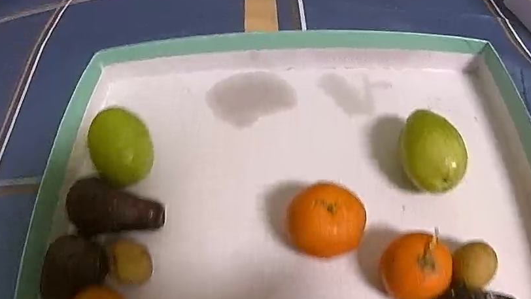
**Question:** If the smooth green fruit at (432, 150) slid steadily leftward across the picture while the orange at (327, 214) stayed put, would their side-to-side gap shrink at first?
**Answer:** yes

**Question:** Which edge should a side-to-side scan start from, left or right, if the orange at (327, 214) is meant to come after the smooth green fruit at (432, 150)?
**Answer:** right

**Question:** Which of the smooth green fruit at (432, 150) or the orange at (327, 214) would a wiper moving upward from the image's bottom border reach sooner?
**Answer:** the orange

